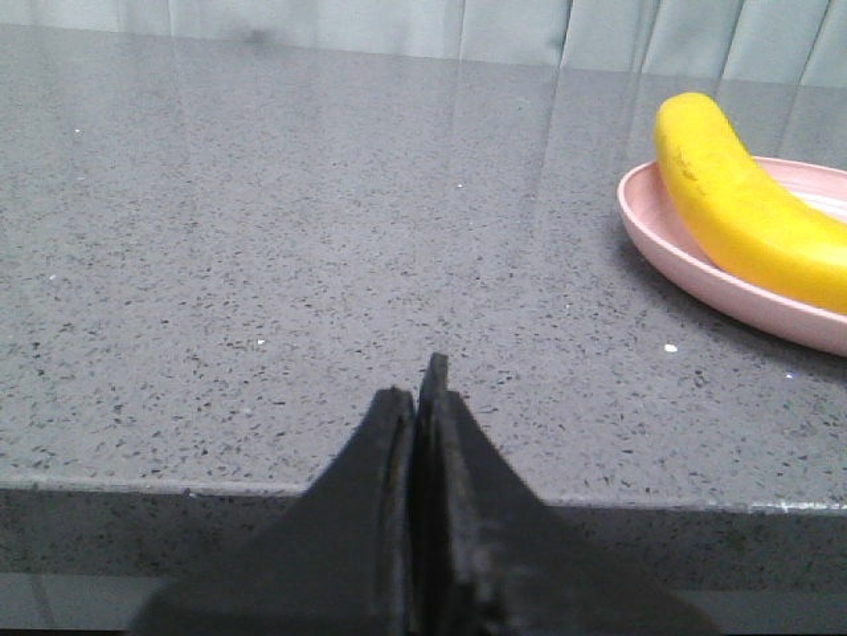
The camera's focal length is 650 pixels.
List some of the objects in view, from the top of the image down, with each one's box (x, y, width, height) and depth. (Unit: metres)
1. yellow banana: [655, 93, 192, 221], 0.277 m
2. pink plate: [618, 158, 229, 198], 0.345 m

